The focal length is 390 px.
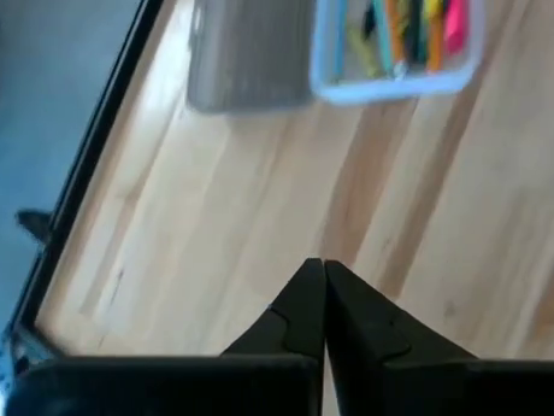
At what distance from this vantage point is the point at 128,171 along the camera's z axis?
0.477 meters

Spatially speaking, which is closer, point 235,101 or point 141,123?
point 235,101

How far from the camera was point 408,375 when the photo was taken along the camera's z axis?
49 mm

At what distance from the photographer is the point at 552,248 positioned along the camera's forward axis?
26.2 centimetres

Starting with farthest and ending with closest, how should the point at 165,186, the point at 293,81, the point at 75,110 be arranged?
the point at 75,110
the point at 165,186
the point at 293,81

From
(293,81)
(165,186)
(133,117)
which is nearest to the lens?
(293,81)

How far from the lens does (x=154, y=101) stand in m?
0.480

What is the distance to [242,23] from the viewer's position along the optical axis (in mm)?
430

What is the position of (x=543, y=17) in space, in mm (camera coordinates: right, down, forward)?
(207, -148, 294)

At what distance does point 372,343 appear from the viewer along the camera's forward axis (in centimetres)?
6.3

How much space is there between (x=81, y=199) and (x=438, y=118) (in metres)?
0.430

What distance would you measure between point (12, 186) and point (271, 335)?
2.460m

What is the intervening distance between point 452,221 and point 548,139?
0.294ft

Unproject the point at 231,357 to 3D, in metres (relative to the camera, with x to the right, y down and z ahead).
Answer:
(-0.004, 0.014, 0.037)

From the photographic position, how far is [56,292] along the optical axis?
0.494 m

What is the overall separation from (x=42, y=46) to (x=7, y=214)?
3.101 ft

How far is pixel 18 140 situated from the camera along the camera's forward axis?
7.039 ft

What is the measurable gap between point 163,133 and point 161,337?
228 millimetres

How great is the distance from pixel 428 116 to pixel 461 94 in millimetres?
31

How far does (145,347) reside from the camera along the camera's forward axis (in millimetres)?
412

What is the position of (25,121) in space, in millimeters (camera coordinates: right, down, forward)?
(-1350, -467, 2143)

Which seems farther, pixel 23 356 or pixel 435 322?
pixel 23 356

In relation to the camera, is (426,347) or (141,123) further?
(141,123)
